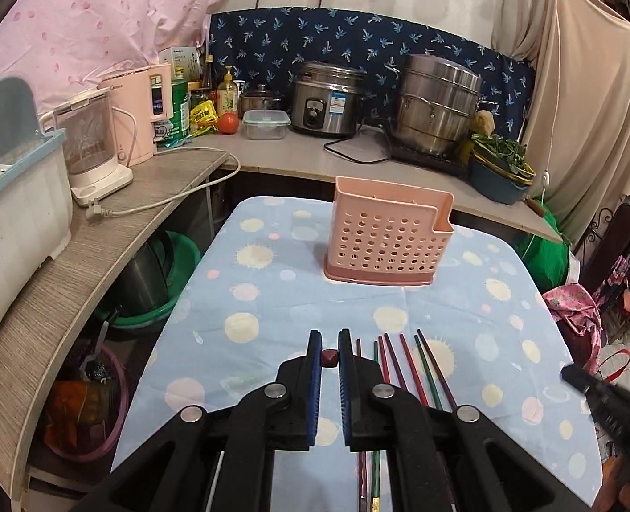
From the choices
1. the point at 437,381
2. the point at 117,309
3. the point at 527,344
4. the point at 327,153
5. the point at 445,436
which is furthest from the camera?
the point at 327,153

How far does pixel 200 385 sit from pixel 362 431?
268mm

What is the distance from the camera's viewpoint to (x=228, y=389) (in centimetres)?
27.0

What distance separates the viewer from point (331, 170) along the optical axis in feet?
2.199

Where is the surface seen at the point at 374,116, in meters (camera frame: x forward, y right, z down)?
(1.082, 0.255, -0.623)

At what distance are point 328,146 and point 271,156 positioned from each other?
0.209m

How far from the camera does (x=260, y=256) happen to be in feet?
1.478

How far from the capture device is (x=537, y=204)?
2.437 ft

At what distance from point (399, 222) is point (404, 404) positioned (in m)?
0.312

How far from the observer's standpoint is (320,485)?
198mm

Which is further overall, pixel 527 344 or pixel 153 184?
pixel 153 184

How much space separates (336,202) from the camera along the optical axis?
355 mm

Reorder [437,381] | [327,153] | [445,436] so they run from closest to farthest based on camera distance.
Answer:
[445,436] → [437,381] → [327,153]

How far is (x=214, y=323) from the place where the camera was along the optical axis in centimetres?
33.7

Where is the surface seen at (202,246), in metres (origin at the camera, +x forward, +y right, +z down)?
(0.784, -0.340, -0.032)

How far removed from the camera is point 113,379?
41.9 centimetres

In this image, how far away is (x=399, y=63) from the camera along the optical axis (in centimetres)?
87.9

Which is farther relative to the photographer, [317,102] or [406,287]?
[317,102]

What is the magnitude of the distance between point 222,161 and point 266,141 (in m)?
0.241

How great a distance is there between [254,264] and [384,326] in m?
0.223

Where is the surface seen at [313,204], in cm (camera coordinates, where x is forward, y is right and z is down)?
(60.2, -0.3, -11.5)

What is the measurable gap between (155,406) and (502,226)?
3.077ft

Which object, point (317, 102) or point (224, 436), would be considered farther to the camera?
point (317, 102)
